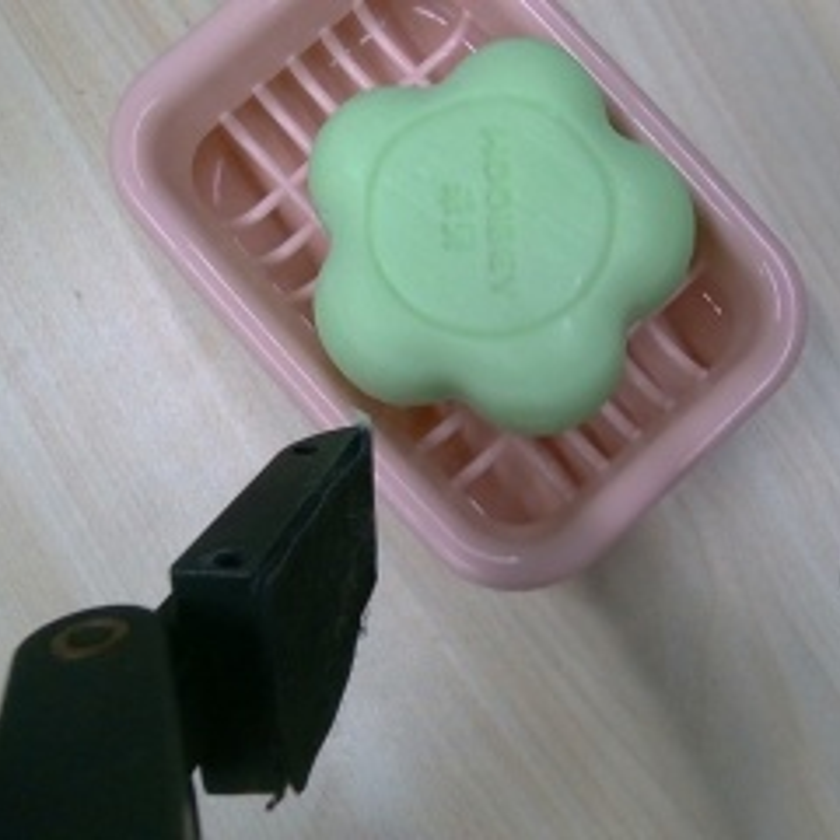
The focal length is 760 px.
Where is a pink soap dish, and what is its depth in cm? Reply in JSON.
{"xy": [253, 120], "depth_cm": 14.2}
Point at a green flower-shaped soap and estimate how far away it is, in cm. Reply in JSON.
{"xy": [498, 229], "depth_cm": 11.7}
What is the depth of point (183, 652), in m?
0.07
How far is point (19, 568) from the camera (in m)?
0.17
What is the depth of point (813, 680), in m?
0.17
